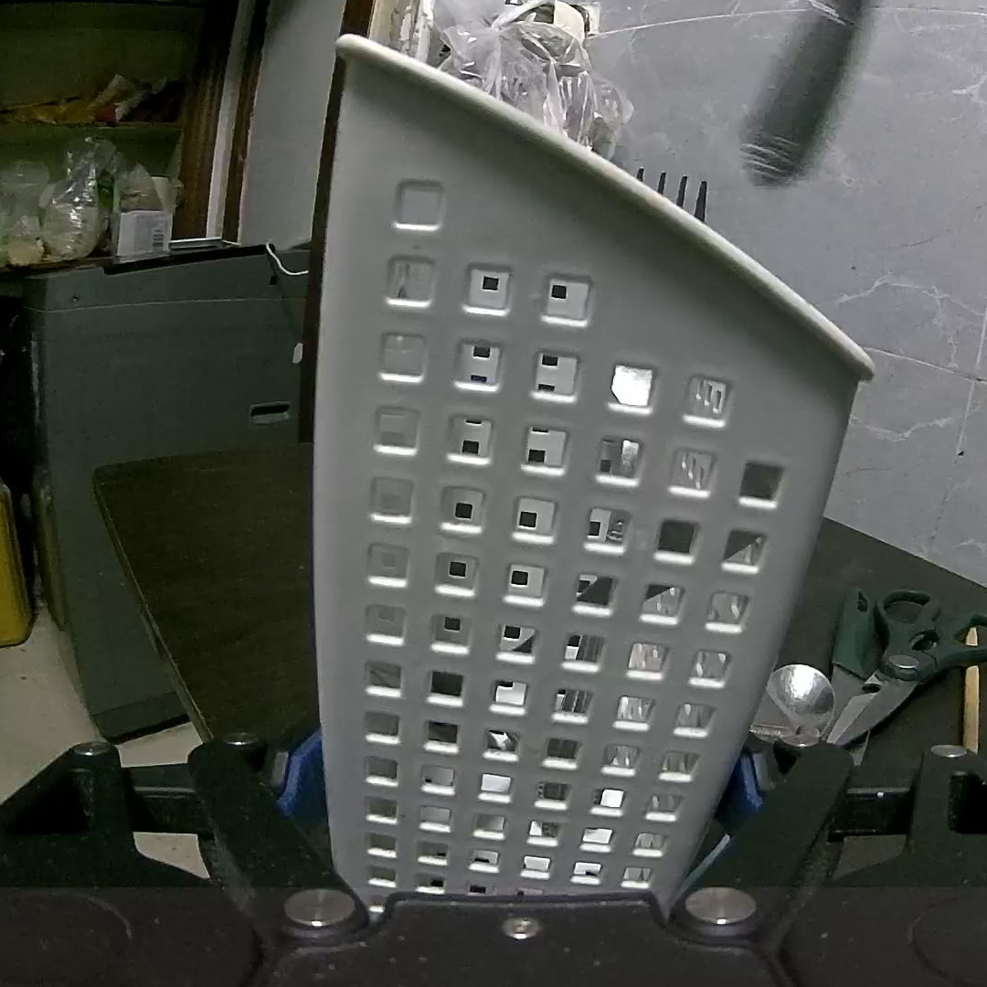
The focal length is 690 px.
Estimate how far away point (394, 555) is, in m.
0.093
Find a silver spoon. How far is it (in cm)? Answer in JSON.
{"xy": [800, 701], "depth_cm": 24.3}
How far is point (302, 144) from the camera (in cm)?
124.5
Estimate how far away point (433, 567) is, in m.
0.093
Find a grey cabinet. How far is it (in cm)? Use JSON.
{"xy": [164, 357], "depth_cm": 94.5}
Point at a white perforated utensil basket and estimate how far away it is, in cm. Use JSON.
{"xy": [567, 502], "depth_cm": 8.8}
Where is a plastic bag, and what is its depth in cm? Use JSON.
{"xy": [524, 69], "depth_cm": 47.3}
